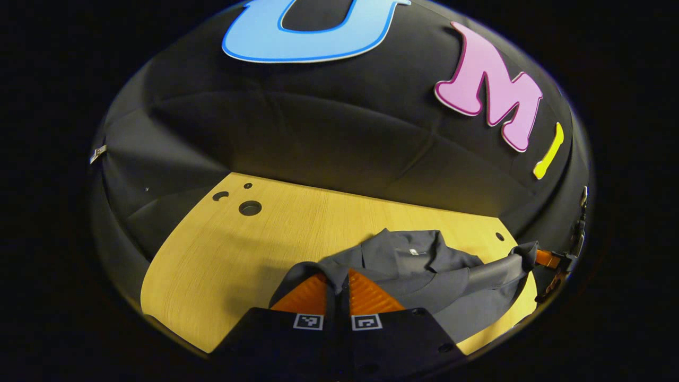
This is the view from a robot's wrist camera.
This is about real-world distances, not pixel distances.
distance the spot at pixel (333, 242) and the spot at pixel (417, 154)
The distance of the spot at pixel (333, 242) from the spot at pixel (417, 154) is about 26.9cm.
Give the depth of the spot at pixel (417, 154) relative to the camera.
Relative to the camera, the spot at pixel (417, 154) sits at a depth of 32.4cm.
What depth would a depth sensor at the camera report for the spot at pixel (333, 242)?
From the viewpoint of this photo, the spot at pixel (333, 242) is 32.1cm away.
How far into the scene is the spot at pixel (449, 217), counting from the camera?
The z-distance from the camera to the spot at pixel (449, 217) is 46.0cm.
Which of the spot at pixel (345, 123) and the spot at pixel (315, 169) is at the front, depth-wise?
Measured from the camera, the closer of the spot at pixel (345, 123) and the spot at pixel (315, 169) is the spot at pixel (345, 123).
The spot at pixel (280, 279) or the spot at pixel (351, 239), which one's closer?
Of the spot at pixel (351, 239) and the spot at pixel (280, 279), the shallower in depth is the spot at pixel (280, 279).
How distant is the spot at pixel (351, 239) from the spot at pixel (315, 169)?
The spot at pixel (351, 239) lies at a distance from the spot at pixel (315, 169) of about 19.3cm.
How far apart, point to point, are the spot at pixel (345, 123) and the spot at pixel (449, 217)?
The distance separating the spot at pixel (345, 123) and the spot at pixel (449, 217) is roughly 45.1cm.
